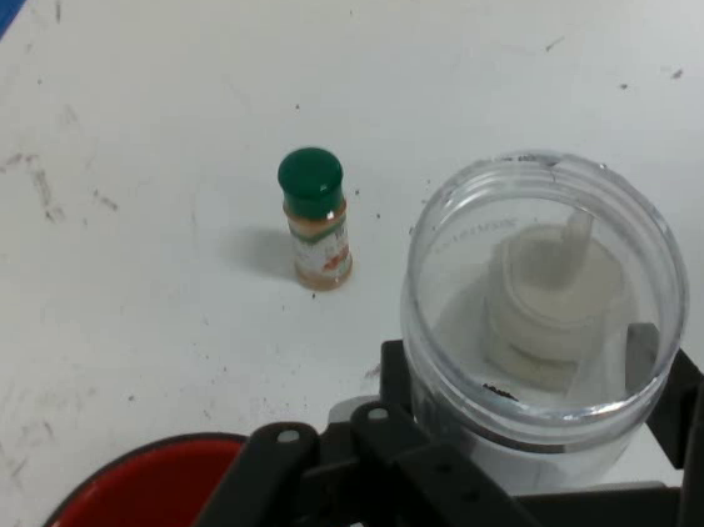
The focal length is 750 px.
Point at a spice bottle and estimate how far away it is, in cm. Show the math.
Pixel: (309, 171)
Opposite edges: (289, 221), (345, 215)
Size in the image = √((345 − 289)² + (221 − 215)²) = 56 px
True size ≈ 3.3 cm
Depth = focal length × true size / size in the image = 750 × 3.3 / 56 = 44.2 cm
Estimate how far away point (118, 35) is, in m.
0.630
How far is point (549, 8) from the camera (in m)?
0.656
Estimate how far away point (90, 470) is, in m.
0.431
